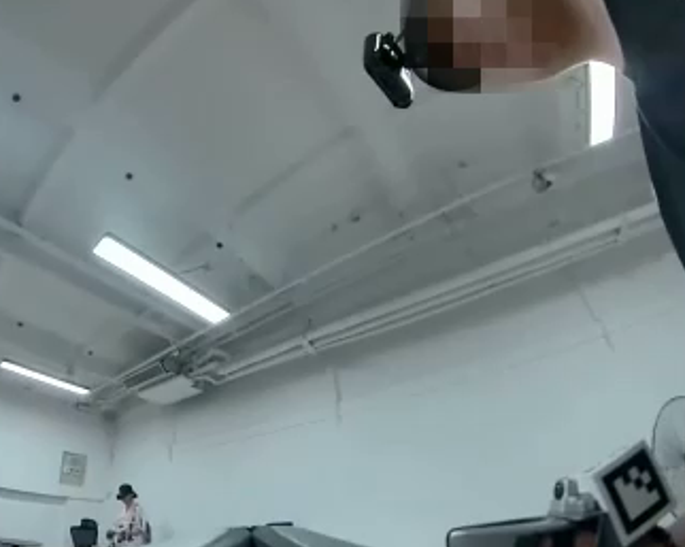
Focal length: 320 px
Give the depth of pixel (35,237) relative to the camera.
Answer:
2.15 m
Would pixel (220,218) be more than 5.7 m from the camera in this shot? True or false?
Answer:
False
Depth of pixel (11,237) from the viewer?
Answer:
2.09 m
